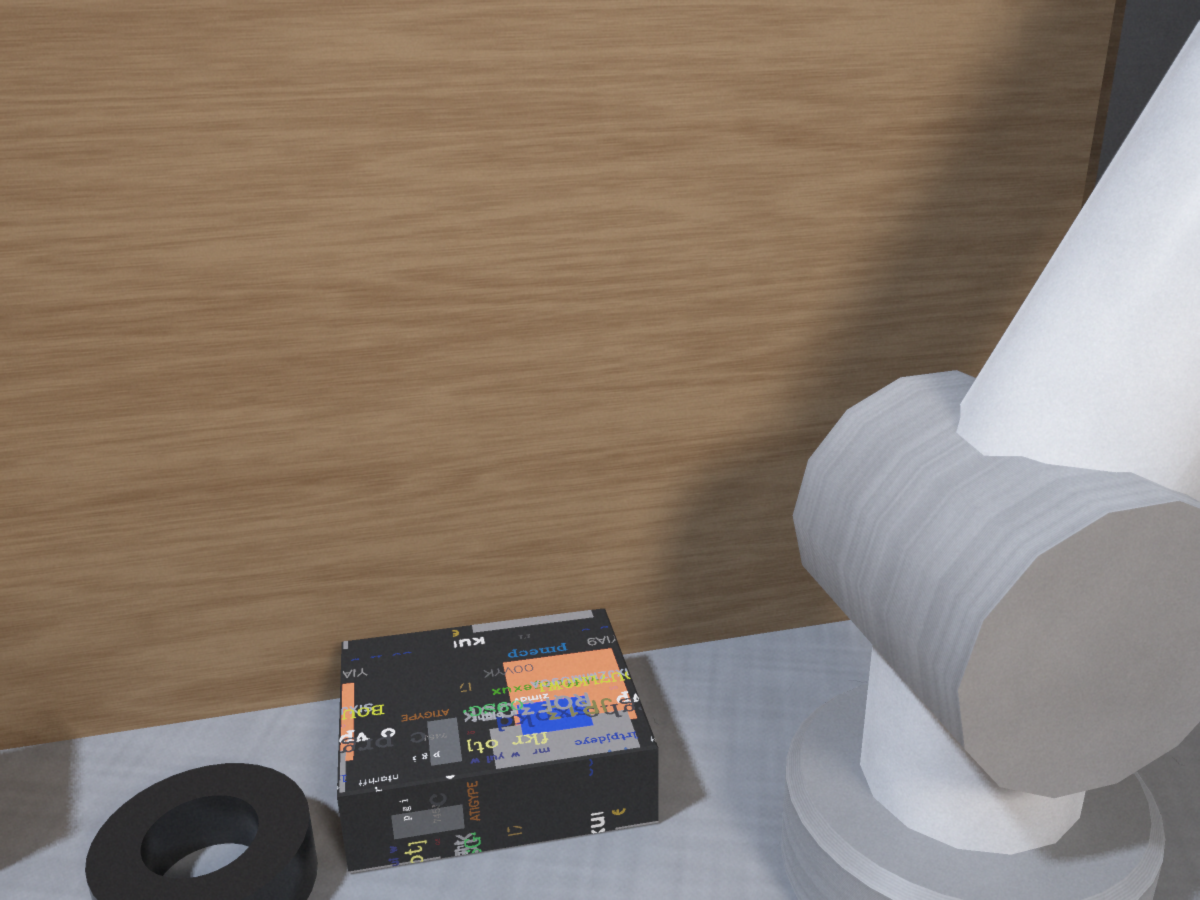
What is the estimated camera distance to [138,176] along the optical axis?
306 mm

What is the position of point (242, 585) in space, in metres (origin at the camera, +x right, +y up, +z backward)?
(-0.122, -0.046, -0.364)

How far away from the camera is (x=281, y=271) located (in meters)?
0.325

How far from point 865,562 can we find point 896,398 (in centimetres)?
4.8

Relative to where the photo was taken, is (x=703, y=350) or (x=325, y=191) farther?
(x=703, y=350)

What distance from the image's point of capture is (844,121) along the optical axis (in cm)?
34.7

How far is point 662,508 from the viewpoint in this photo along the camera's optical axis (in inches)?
15.35

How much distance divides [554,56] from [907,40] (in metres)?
0.115

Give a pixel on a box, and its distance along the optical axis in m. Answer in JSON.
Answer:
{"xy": [489, 739], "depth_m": 0.322}

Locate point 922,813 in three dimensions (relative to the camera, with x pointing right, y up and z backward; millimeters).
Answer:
(83, -94, -275)

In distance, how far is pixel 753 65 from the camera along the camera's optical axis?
33.3cm

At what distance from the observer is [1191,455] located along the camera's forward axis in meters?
0.232

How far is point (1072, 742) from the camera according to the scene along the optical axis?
24.1 centimetres

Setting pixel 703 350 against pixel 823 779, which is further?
pixel 703 350

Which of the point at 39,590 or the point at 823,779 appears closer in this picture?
the point at 823,779

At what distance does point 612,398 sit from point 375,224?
0.323 feet

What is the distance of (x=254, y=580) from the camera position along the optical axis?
364mm

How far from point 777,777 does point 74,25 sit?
30.4 centimetres
